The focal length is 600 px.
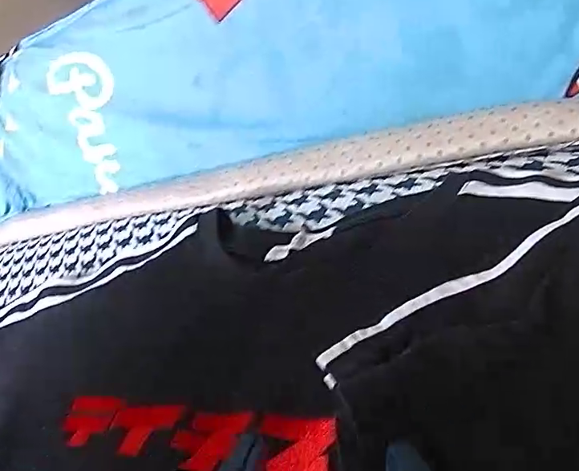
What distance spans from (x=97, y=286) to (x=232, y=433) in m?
0.200

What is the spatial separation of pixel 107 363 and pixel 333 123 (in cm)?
21.3

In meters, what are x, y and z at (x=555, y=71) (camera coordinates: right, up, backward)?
(0.151, 0.099, -0.313)

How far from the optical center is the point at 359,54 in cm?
37.2

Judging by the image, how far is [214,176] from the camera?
17.50 inches

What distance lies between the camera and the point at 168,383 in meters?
0.277

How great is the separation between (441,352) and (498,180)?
115mm

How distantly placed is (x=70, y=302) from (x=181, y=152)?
0.154 metres

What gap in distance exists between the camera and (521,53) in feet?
1.050

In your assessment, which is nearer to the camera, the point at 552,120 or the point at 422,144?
the point at 552,120

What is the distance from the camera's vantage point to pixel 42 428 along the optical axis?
11.95 inches

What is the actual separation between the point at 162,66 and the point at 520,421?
1.269ft

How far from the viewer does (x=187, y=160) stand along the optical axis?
479 mm

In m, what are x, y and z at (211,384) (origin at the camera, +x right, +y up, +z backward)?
(-0.036, -0.066, -0.262)

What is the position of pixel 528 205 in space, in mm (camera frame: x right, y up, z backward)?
(106, 15, -252)

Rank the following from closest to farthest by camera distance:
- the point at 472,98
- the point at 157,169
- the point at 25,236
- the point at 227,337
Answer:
1. the point at 227,337
2. the point at 472,98
3. the point at 157,169
4. the point at 25,236

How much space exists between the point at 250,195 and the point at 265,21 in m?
0.123

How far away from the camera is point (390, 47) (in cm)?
36.0

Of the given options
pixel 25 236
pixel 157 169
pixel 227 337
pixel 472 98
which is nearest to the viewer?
pixel 227 337

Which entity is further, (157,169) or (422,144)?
(157,169)

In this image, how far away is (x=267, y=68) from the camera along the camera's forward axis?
41.0cm

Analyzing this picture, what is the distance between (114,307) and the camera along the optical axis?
359 mm
